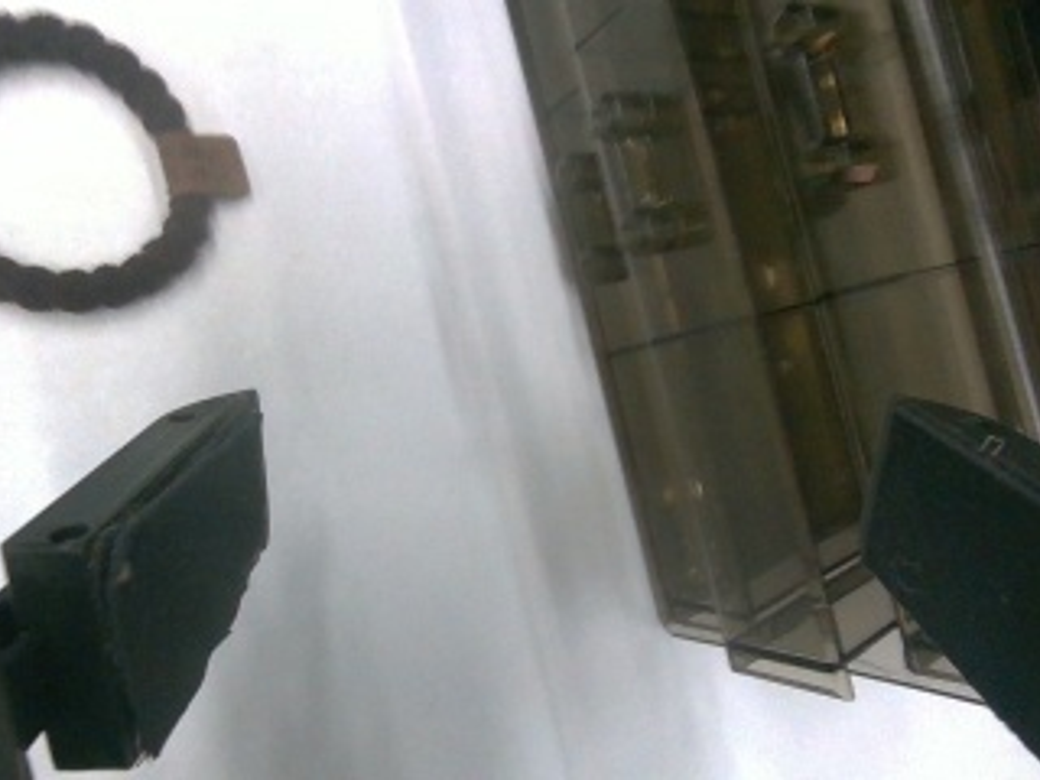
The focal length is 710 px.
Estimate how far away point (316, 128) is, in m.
0.173
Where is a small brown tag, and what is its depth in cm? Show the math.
Position in the image: (203, 167)
Edge pixels: (164, 164), (242, 164)
Apparent size = 242 - 164 = 78 px
Real size ≈ 1.6 cm
Depth = focal length * real size / apparent size = 710 * 1.6 / 78 = 14.6 cm
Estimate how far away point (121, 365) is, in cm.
14.4
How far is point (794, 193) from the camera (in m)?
0.144
